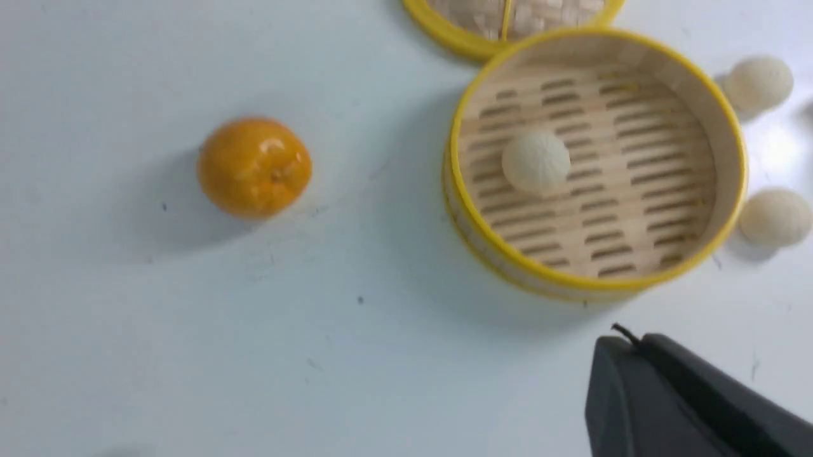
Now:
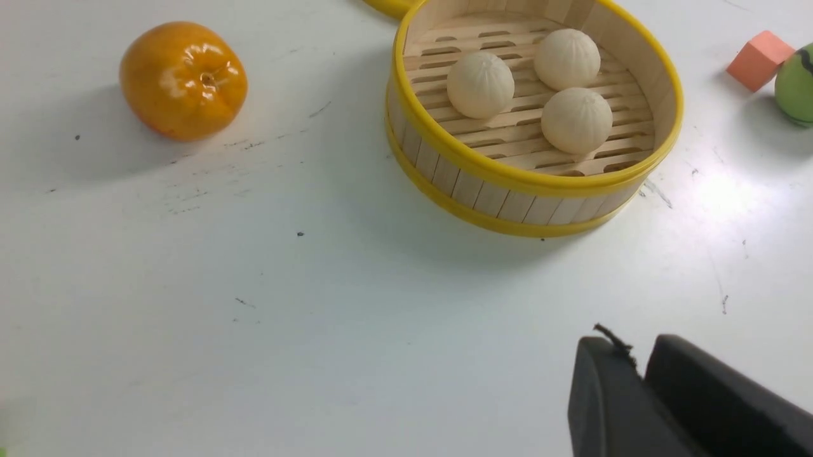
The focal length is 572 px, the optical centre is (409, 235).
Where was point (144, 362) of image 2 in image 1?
[241, 427]
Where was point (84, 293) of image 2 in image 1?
[189, 364]
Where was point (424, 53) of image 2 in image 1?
[483, 112]
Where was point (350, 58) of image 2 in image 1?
[409, 98]
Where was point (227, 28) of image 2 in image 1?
[290, 71]
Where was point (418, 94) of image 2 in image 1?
[473, 164]
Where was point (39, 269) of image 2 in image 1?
[152, 342]
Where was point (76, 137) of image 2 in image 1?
[163, 206]
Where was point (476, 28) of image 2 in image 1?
[539, 77]
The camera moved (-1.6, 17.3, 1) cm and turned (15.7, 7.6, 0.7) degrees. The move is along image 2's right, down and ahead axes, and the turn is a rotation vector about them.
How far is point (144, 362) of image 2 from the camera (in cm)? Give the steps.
In image 1: (241, 427)
Lens distortion: small
Without the rotation = (241, 427) rotated by (-15.7, -7.6, -0.7) degrees = (125, 645)
Disparity in y = 645 - 362 = 283 px
Pixels from centre = 645 - 235 = 410 px
Depth = (focal length * move down - pixels from centre * move ahead) / disparity = (572 * 17.3 - 410 * 1) / 283 = (9895.6 - 410) / 283 = 9485.6 / 283 = 33.5 cm
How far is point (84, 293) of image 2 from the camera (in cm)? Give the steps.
In image 1: (189, 364)
Lens distortion: small
Without the rotation = (189, 364) rotated by (-15.7, -7.6, -0.7) degrees = (67, 565)
Disparity in y = 565 - 293 = 272 px
Pixels from centre = 565 - 235 = 330 px
Depth = (focal length * move down - pixels from centre * move ahead) / disparity = (572 * 17.3 - 330 * 1) / 272 = (9895.6 - 330) / 272 = 9565.6 / 272 = 35.2 cm
